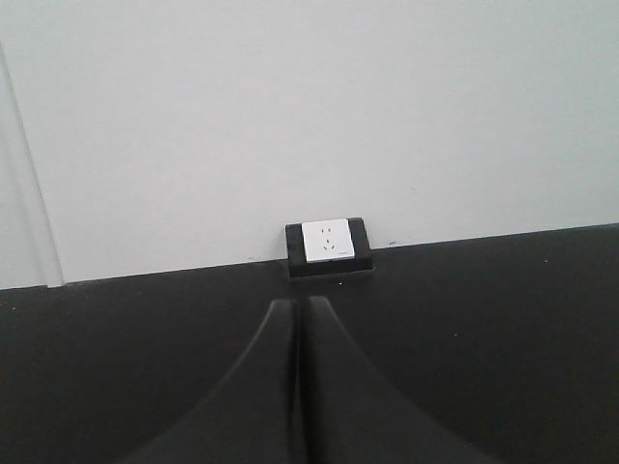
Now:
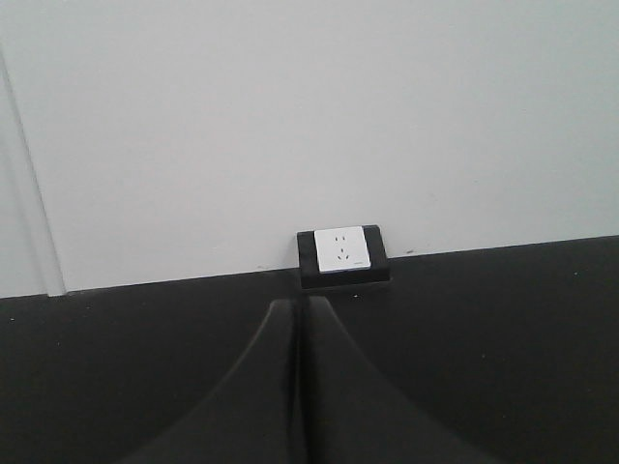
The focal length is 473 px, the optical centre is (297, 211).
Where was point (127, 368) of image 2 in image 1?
[125, 352]
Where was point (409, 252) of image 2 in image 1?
[392, 243]
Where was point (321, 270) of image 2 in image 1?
[308, 260]
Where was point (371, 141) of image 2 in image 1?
[355, 138]
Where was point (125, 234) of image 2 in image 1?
[120, 228]
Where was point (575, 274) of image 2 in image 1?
[545, 261]
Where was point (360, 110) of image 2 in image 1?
[343, 109]
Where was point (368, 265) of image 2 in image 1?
[352, 255]
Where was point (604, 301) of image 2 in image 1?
[569, 285]
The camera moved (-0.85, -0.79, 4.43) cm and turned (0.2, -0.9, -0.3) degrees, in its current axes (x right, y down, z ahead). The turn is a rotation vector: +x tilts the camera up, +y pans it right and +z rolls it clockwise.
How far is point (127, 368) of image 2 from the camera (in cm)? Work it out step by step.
Same point in image 1: (125, 352)
Lens distortion: small
Corrected for the turn = (125, 352) rotated by (-0.2, 0.9, 0.3) degrees = (132, 352)
Shift in y = 352 - 368 = -16 px
Pixels from centre = 352 - 211 = 141 px
Depth = (focal length * move down - pixels from centre * move ahead) / shift = (473 * (-0.79) - 141 * 4.43) / (-16) = (-373.67 - 624.63) / (-16) = -998.3 / (-16) = 62.4 cm
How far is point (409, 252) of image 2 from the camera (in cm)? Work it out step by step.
Same point in image 1: (392, 243)
Lens distortion: small
Corrected for the turn = (392, 243) rotated by (-0.2, 0.9, 0.3) degrees = (400, 245)
Shift in x = 400 - 409 = -9 px, too small to triangulate
Estimated depth ≈ 86.2 cm
